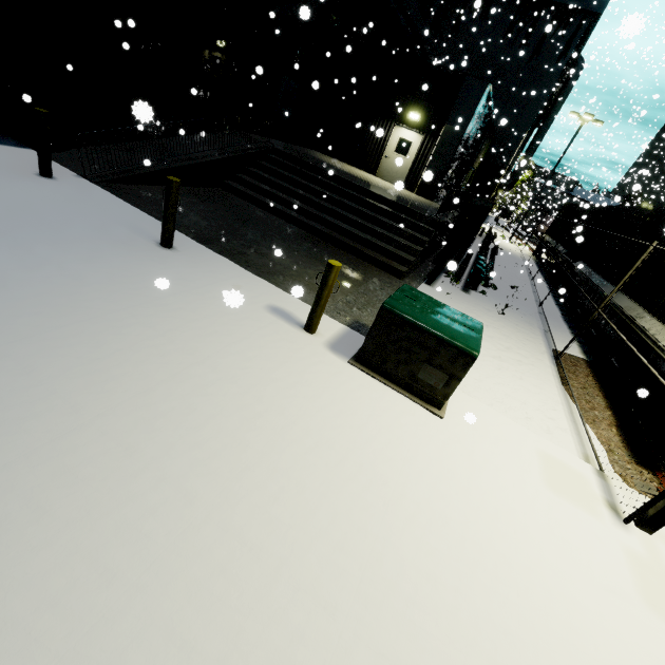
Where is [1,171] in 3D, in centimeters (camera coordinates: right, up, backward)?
(-605, 295, -619)

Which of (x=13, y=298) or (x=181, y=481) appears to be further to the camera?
(x=13, y=298)

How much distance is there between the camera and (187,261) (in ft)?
18.9

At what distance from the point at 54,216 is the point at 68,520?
5.27 m

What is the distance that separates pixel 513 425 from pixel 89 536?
201 inches

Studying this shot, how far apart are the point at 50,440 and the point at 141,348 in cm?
129

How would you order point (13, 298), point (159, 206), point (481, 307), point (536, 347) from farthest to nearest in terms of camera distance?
point (481, 307)
point (536, 347)
point (159, 206)
point (13, 298)

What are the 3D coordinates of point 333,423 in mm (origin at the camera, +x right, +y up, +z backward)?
(7, -1014, -3755)

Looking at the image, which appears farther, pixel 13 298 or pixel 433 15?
pixel 433 15

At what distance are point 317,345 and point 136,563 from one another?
128 inches

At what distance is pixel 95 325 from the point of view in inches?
148

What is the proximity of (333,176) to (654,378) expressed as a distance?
33.6 feet

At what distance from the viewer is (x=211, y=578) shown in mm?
2221

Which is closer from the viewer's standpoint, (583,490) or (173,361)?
(173,361)

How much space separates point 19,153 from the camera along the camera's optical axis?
7218 millimetres

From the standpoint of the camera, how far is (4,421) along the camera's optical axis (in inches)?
102

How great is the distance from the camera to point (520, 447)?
15.2 ft

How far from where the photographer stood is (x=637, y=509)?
4041mm

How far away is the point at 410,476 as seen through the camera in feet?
11.5

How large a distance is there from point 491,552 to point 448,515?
1.48 ft

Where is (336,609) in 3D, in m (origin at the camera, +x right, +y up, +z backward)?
(0.03, -1.90, -2.32)

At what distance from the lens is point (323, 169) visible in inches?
462

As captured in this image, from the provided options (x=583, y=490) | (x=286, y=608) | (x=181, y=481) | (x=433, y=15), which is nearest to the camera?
(x=286, y=608)
